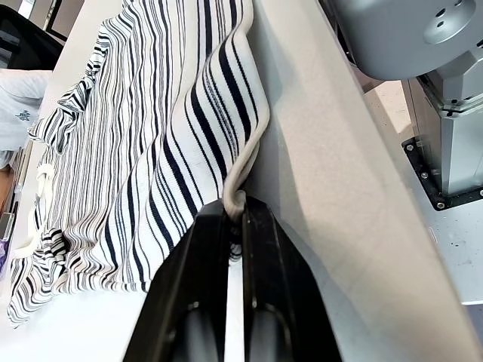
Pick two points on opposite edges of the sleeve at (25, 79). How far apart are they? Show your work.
True span ≈ 10.3 cm
Opposite edges: (25, 97), (26, 70)
Span in pixels = √((26 − 25)² + (97 − 70)²) = 27 px
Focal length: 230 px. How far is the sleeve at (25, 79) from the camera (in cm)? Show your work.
Distance = focal length × true span ÷ span in pixels = 230 × 10.3 ÷ 27 = 87.7 cm
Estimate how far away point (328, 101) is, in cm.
9.5
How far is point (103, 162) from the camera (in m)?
0.24
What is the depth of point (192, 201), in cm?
11.0
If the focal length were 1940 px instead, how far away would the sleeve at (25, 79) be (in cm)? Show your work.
Distance = focal length × true span ÷ span in pixels = 1940 × 10.3 ÷ 27 = 740.1 cm
